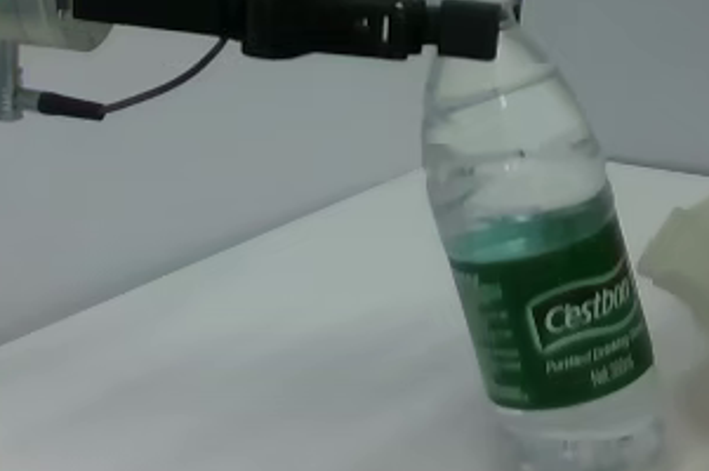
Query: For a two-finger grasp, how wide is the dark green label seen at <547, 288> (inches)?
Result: 2.2 inches.
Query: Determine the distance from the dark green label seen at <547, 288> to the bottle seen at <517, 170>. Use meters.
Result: 0.039 meters.
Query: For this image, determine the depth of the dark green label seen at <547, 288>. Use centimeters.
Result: 45.2 centimeters.
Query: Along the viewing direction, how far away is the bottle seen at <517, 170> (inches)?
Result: 17.7 inches.
